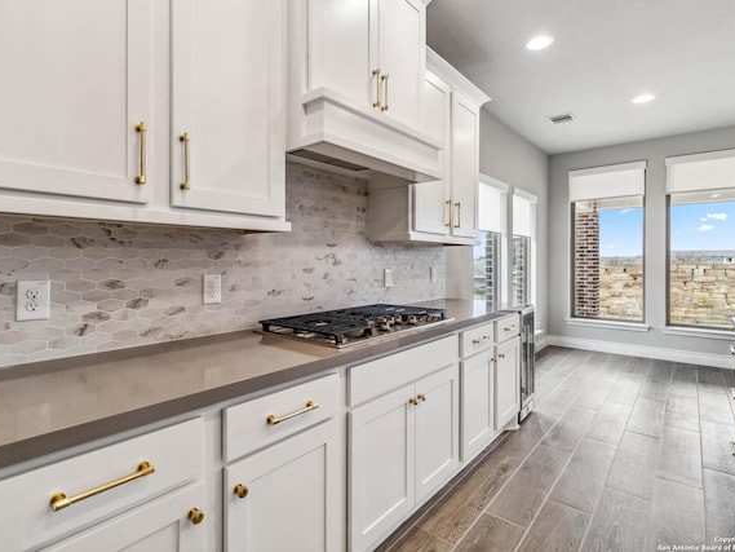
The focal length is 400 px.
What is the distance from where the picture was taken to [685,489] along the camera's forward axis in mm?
2212

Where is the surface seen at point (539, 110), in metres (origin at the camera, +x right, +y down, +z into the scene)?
(1.74, -1.68, 4.08)

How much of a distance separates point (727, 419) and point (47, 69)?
14.9ft

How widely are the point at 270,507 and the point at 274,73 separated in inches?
59.4

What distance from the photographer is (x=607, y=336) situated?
5.42 metres

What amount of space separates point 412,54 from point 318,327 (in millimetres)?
1550

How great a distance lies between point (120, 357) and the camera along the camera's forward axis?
1274mm

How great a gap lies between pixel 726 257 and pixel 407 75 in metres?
4.85

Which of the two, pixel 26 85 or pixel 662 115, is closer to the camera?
pixel 26 85

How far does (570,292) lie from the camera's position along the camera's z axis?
5.70m

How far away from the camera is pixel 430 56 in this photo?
2390 mm

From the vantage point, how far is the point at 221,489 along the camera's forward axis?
40.5 inches

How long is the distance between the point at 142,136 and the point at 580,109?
4243mm

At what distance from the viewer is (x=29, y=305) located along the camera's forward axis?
1.19m

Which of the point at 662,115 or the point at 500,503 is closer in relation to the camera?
the point at 500,503

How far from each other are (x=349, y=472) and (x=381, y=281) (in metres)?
1.40

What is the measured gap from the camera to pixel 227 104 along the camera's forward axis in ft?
4.47

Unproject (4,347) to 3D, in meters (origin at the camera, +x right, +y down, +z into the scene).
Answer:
(-1.08, 0.21, 1.14)

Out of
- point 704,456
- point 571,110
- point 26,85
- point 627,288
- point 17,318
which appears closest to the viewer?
point 26,85

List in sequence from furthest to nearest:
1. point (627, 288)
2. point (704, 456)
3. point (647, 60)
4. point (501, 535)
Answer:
point (627, 288) > point (647, 60) > point (704, 456) > point (501, 535)

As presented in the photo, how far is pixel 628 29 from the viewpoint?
106 inches

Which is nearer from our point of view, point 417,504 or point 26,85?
point 26,85

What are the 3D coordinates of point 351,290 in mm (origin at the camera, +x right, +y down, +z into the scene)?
(-98, 86, 2412)
